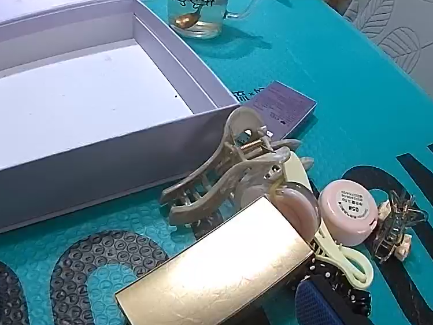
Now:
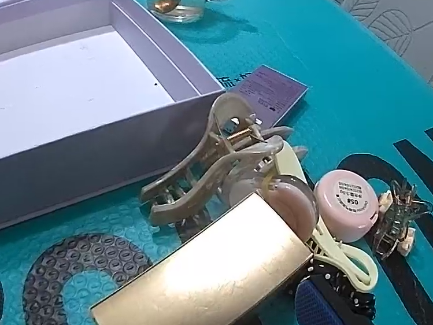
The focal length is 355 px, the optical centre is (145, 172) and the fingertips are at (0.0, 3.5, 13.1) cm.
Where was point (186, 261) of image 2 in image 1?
[198, 256]
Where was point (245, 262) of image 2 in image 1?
[253, 259]
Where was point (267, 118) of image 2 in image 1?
[278, 130]
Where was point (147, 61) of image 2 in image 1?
[168, 74]
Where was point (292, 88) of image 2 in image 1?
[301, 103]
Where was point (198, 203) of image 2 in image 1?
[212, 206]
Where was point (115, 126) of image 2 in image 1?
[139, 135]
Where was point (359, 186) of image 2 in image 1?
[360, 195]
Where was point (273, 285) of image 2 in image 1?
[277, 278]
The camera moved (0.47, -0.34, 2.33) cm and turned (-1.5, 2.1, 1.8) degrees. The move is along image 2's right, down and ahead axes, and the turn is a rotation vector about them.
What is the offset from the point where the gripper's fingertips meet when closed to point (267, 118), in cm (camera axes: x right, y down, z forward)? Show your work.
Match in image 1: (278, 130)
Lens distortion: small
Corrected for the turn = (278, 130) rotated by (1.5, -2.1, -1.8) degrees = (262, 117)
Parallax in x = 262 - 267 = -5 px, too small to triangulate
Estimated depth: about 26.2 cm
Right of the camera: about 9.5 cm
Down from the camera: about -4.2 cm
From the fingertips = (right, down, depth) - fingertips = (9.5, -4.2, 26.2) - (0.0, 3.5, 13.1) = (9.5, -7.7, 13.1) cm
If I closed now, would that point be between the fingertips? no
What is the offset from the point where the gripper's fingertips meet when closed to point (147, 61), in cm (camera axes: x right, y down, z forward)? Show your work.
Match in image 1: (168, 74)
Lens distortion: small
Corrected for the turn = (168, 74) rotated by (1.5, -2.1, -1.8) degrees = (152, 64)
Parallax in x = 152 - 147 = 5 px, too small to triangulate
Estimated depth: about 31.9 cm
Right of the camera: about 0.2 cm
Down from the camera: about -10.4 cm
From the fingertips = (right, down, depth) - fingertips = (0.2, -10.4, 31.9) - (0.0, 3.5, 13.1) = (0.2, -13.9, 18.8) cm
If I closed now, would that point be between the fingertips? no
